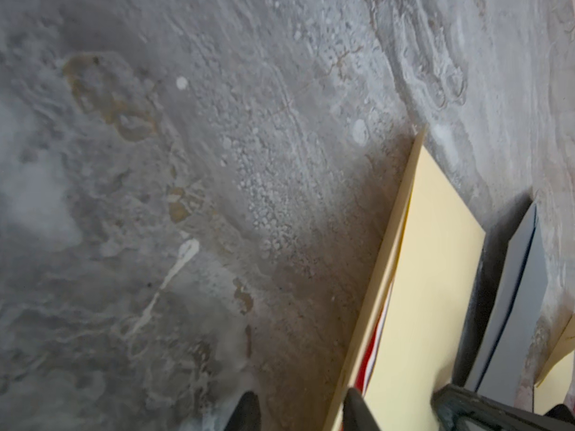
what is distance between pixel 432,289 and pixel 12,354
Answer in inches.
Looks like 6.8 in.

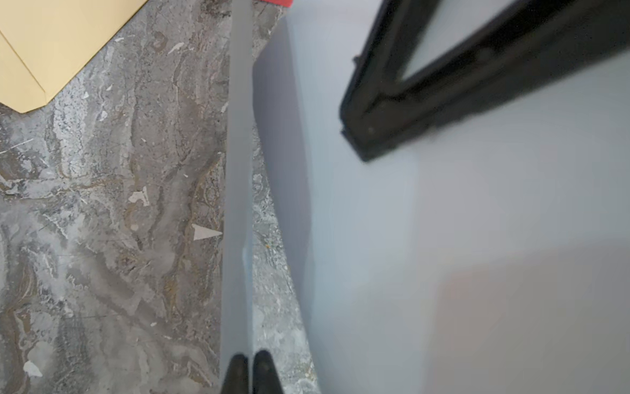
what is distance between pixel 30,353 and pixel 2,304
Answer in inches.
Looks like 1.4 in.

